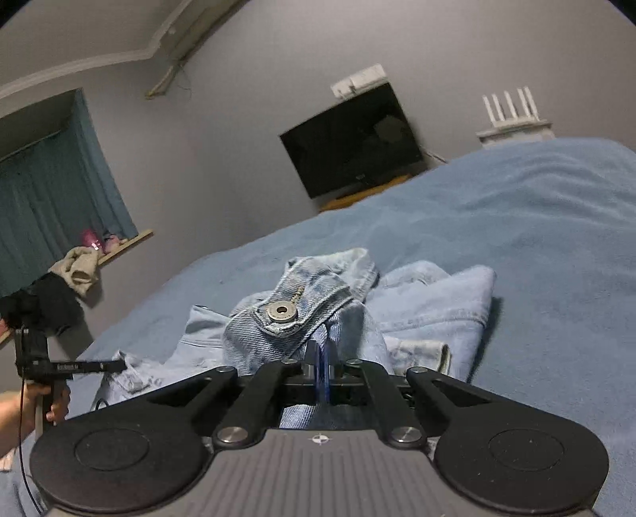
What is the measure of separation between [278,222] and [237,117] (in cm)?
92.3

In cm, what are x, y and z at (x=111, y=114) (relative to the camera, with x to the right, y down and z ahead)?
(-182.7, -141.0, 181.6)

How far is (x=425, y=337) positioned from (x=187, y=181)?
262.0 centimetres

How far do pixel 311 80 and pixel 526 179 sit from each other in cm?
168.2

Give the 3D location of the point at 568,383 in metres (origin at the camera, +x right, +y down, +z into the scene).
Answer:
(0.200, 0.086, 0.170)

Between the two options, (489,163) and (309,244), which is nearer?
(489,163)

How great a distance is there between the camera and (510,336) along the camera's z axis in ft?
0.822

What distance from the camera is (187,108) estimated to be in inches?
86.58

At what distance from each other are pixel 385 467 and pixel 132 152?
274.8 cm

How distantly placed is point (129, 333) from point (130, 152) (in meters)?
1.922

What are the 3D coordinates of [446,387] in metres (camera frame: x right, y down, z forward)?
(0.037, 0.033, 0.081)

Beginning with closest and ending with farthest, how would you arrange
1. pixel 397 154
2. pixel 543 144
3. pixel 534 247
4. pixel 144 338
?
pixel 534 247 → pixel 543 144 → pixel 144 338 → pixel 397 154

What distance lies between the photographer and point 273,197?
7.303 ft

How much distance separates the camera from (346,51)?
1.430m

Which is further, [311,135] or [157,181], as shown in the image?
[157,181]

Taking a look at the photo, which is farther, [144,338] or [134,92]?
[134,92]

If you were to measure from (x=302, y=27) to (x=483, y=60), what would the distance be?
3.764 feet

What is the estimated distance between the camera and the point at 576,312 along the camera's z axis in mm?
216

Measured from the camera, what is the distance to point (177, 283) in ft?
3.745

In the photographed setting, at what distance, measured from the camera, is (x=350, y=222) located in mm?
756

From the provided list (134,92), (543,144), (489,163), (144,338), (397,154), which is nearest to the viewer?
(543,144)

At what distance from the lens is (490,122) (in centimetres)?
126.0

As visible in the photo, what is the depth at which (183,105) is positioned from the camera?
220.3 centimetres
